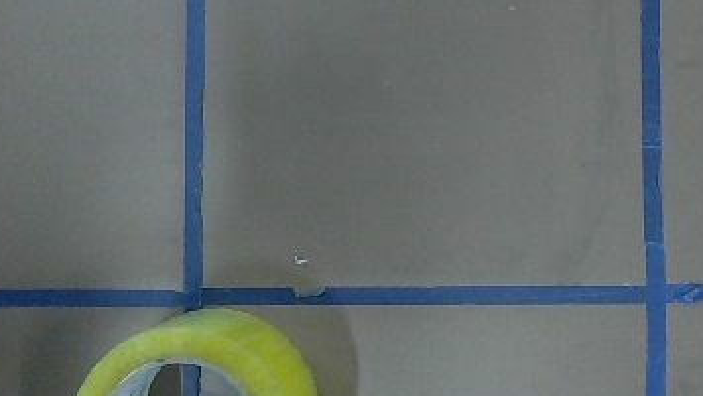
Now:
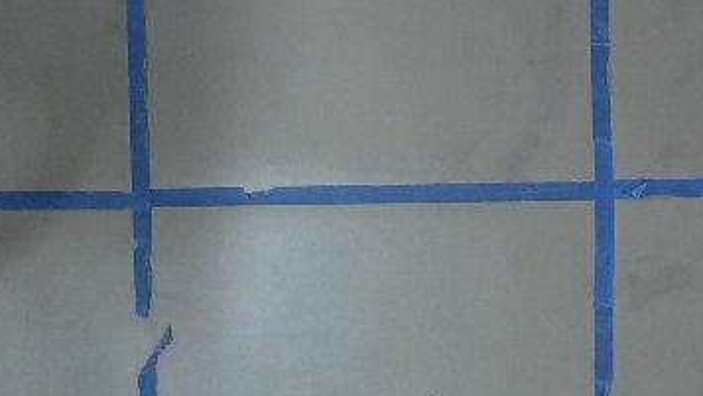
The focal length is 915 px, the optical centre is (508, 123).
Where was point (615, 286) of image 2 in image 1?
[667, 393]
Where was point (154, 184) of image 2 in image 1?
[206, 282]
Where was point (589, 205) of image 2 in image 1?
[641, 310]
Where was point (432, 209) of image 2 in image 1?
[481, 312]
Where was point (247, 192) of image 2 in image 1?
[296, 292]
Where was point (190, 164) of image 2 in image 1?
[242, 263]
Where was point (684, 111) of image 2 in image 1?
out of view
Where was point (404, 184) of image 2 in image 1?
[454, 285]
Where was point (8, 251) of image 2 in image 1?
[61, 347]
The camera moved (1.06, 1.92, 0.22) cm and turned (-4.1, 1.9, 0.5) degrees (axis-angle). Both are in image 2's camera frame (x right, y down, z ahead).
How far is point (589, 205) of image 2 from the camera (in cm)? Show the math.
In image 1: (641, 310)
Lens distortion: small
Without the rotation = (641, 310) rotated by (4.1, -1.9, -0.5) degrees = (610, 241)
Disparity in y = 241 − 205 = 36 px
Pixels from centre = 241 − 123 = 118 px
Depth = (focal length × move down − pixels from centre × move ahead) / disparity = (915 × 1.92 − 118 × 0.22) / 36 = (1756.8 − 25.96) / 36 = 1730.84 / 36 = 48.1 cm
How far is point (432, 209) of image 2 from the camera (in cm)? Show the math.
In image 1: (481, 312)
Lens distortion: small
Without the rotation = (481, 312) rotated by (4.1, -1.9, -0.5) degrees = (452, 245)
Disparity in y = 245 − 209 = 36 px
Pixels from centre = 245 − 123 = 122 px
Depth = (focal length × move down − pixels from centre × move ahead) / disparity = (915 × 1.92 − 122 × 0.22) / 36 = (1756.8 − 26.84) / 36 = 1729.96 / 36 = 48.1 cm
